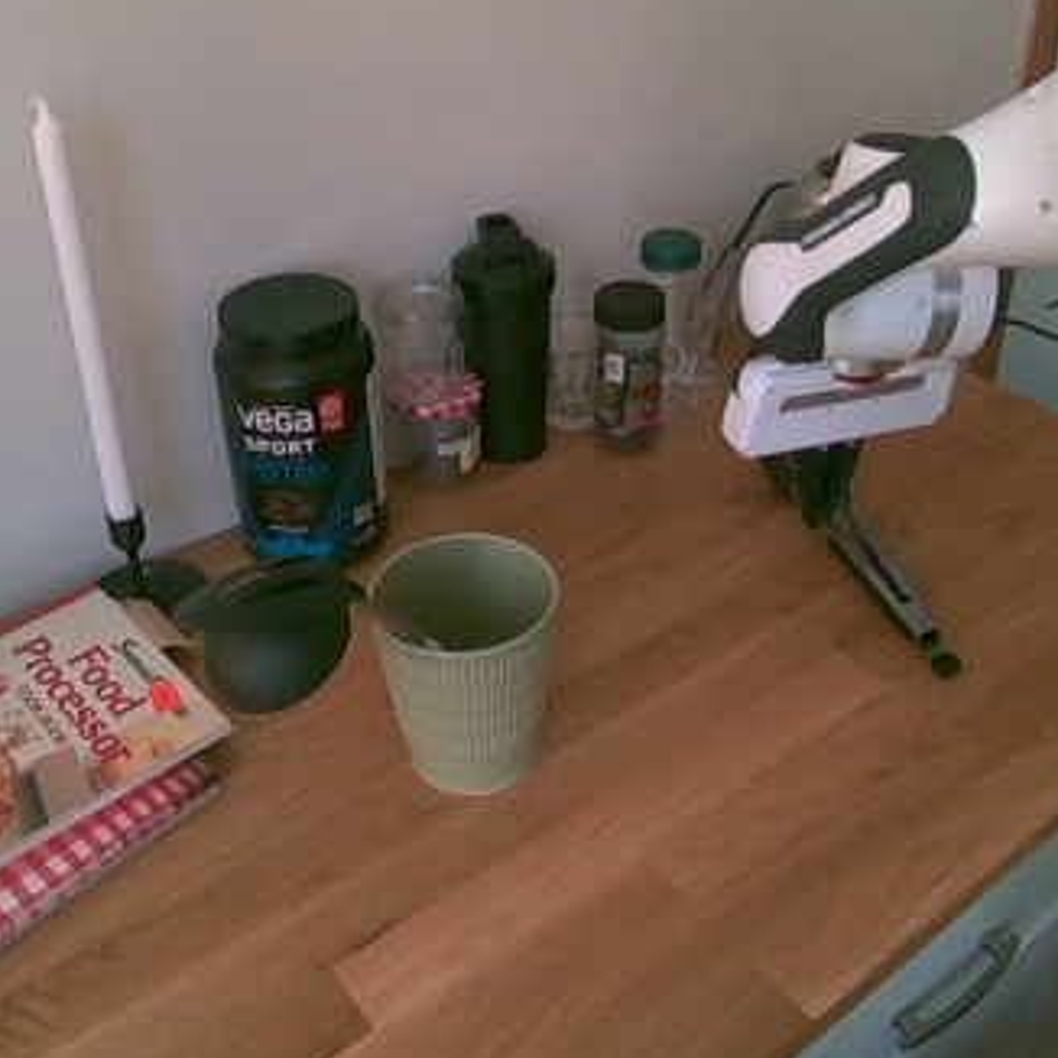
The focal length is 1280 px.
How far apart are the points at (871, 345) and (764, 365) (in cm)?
14.0
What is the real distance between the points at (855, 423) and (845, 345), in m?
0.200
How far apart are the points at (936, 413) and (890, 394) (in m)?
0.057
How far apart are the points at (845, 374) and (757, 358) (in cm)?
7.1
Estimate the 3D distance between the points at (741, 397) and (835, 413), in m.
0.083
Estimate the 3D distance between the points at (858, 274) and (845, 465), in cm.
34.3
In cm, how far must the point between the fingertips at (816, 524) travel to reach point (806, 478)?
5.1
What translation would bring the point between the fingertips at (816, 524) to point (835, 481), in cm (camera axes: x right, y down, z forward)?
0.8, -3.9, -3.5
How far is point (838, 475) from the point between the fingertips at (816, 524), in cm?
5.9
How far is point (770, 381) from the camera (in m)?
0.976
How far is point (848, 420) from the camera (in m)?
1.026
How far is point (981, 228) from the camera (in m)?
0.676
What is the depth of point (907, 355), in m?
0.865
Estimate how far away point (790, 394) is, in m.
0.989
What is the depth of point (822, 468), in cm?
105.6
